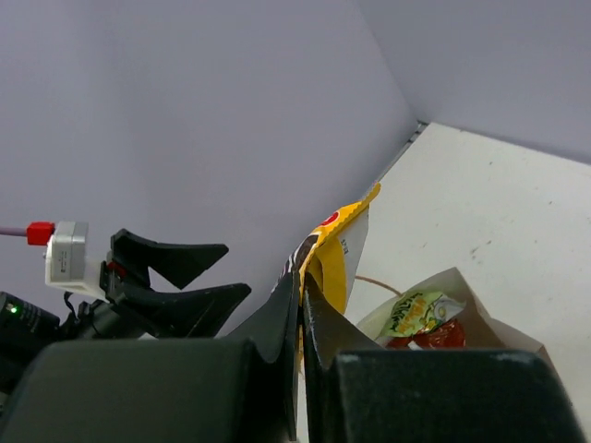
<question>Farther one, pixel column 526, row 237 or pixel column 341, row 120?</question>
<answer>That would be pixel column 341, row 120.</answer>
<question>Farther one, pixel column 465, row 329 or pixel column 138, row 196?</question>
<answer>That would be pixel column 138, row 196.</answer>
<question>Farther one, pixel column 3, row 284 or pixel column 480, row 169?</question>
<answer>That would be pixel column 480, row 169.</answer>
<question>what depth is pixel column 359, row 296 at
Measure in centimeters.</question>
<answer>Estimated at 74.2 cm.</answer>
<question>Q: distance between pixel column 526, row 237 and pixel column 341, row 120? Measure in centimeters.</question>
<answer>Roughly 44.0 cm.</answer>
